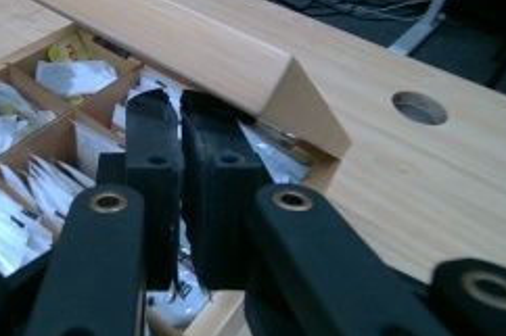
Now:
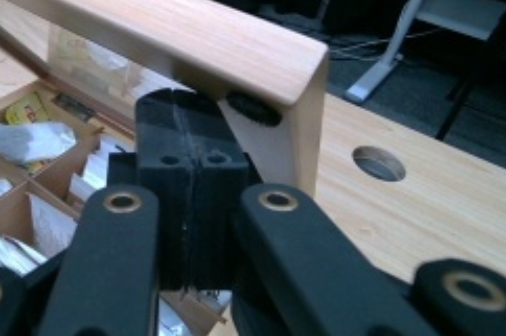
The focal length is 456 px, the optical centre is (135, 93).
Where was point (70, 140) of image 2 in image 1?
[110, 76]
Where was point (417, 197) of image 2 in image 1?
[459, 140]
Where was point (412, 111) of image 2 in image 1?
[453, 72]
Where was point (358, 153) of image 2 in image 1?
[397, 99]
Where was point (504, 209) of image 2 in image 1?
out of view
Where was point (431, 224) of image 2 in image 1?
[473, 165]
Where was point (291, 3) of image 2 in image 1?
out of view
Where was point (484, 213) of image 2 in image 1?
out of view
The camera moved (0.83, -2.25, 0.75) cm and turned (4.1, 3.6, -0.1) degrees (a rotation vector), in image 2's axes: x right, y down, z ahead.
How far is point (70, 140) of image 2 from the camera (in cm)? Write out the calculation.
Match in image 1: (110, 76)
Lens distortion: small
With the camera's turn undone = (110, 76) rotated by (-4.1, -3.6, 0.1) degrees = (81, 109)
Parallax in y = 109 - 140 = -31 px
Pixels from centre = 109 - 93 = 16 px
Depth = (focal length * move down - pixels from centre * move ahead) / parallax = (456 * (-2.25) - 16 * 0.75) / (-31) = (-1026 - 12) / (-31) = -1038 / (-31) = 33.5 cm
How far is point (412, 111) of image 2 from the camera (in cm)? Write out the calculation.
Match in image 1: (453, 72)
Lens distortion: small
With the camera's turn undone = (453, 72) rotated by (-4.1, -3.6, 0.1) degrees = (412, 105)
Parallax in y = 105 - 111 = -6 px, too small to triangulate
Depth ~ 174.3 cm
